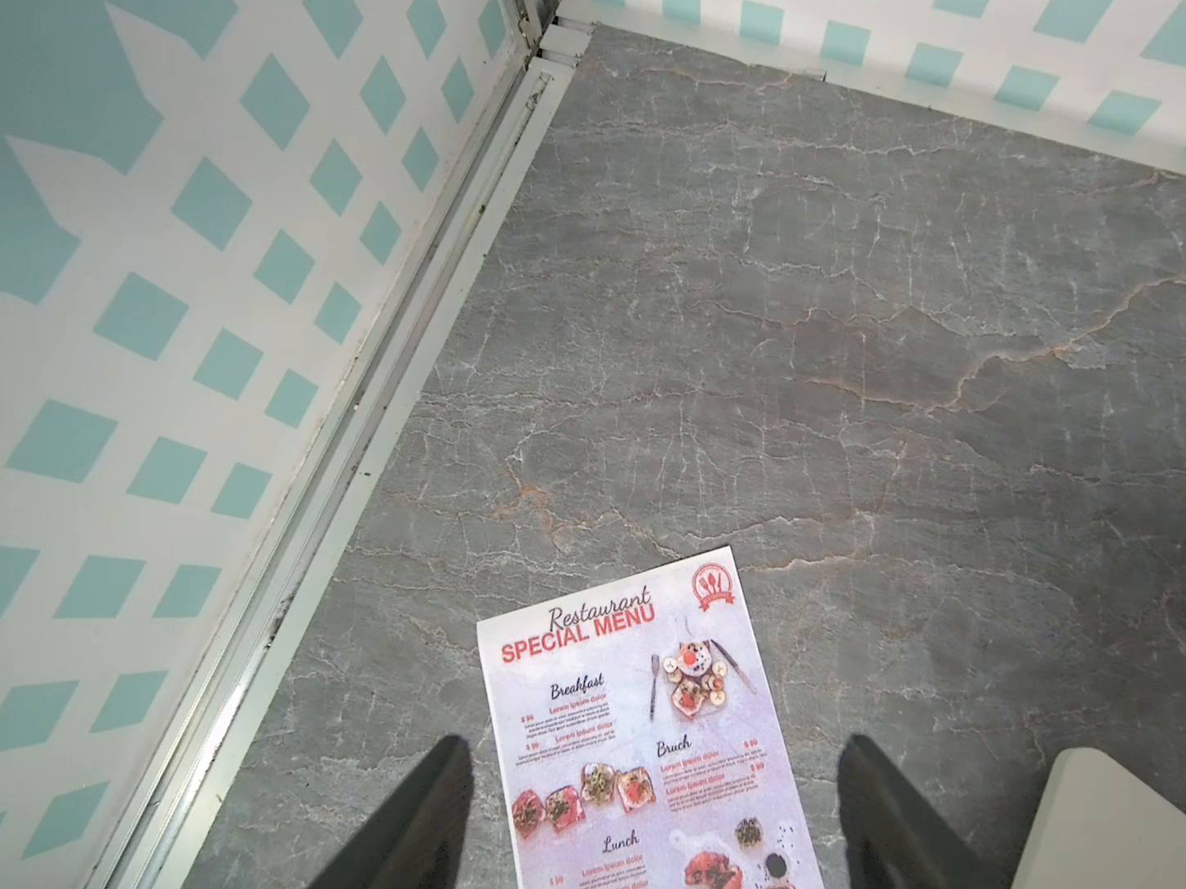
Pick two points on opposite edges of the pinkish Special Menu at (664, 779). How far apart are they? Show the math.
Real size ≈ 13.9 cm
Endpoints: (506, 812), (786, 754)
Size in pixels = √((786 - 506)² + (812 - 754)²) = 286 px
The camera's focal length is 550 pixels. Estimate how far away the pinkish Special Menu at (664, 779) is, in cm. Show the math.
Depth = focal length · real size / size in pixels = 550 · 13.9 / 286 = 26.7 cm
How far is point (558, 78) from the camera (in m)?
0.383
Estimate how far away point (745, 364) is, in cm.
31.5
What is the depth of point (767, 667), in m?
0.276
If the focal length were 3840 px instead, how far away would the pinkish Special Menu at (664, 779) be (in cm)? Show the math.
Depth = focal length · real size / size in pixels = 3840 · 13.9 / 286 = 186.6 cm
